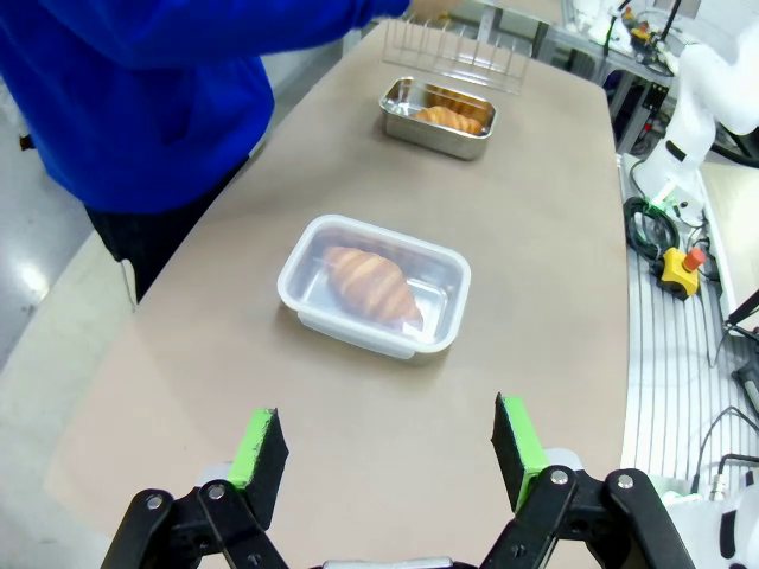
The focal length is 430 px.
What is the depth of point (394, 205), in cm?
59.5
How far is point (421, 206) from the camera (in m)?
0.598
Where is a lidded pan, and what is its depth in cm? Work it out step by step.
Pixel: (297, 291)
Edge pixels: (287, 260), (461, 316)
Span in the image = sqrt((461 - 287)^2 + (316 - 260)^2) = 183 px
True span: about 19.6 cm
Distance from the camera = focal length * true span / span in the image = 430 * 19.6 / 183 = 46.1 cm
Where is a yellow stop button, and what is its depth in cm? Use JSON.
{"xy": [681, 268], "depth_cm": 70.7}
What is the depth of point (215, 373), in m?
0.433
